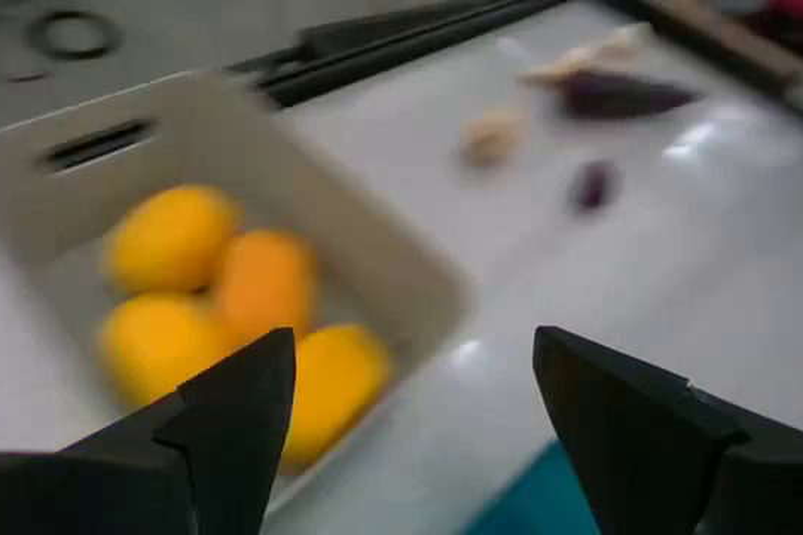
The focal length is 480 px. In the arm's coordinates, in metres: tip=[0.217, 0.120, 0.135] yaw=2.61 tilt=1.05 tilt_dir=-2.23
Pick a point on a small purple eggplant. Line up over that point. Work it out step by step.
Small purple eggplant: at (604, 95)
Going straight down, the gripper lands at: (319, 512)
Gap right in the picture ≈ 0.230 m
Gap up in the picture ≈ 0.351 m
Picture right, in the arm's axes = (cos(yaw), sin(yaw)) = (cos(2.61), sin(2.61)) = (-0.862, 0.507)
Picture up, in the arm's axes = (-sin(yaw), cos(yaw)) = (-0.507, -0.862)
Move = gap right × picture right + gap up × picture up = 0.230 × (-0.862, 0.507) + 0.351 × (-0.507, -0.862) = (-0.376, -0.186) m
New position = tip + move = (0.217, 0.120) + (-0.376, -0.186) = (-0.159, -0.066) m
Length of the move = √((-0.376)² + (-0.186)²) = 0.419 m
Lined up before moving (within 0.02 m)? 0.419 ≥ 0.02, so no
